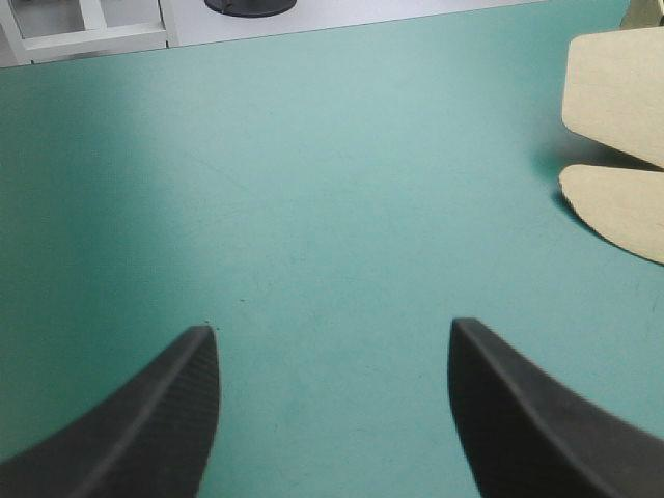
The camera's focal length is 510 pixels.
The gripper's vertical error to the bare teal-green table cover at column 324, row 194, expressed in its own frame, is 6 centimetres down.
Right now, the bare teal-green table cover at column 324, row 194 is 34 centimetres from the gripper tips.
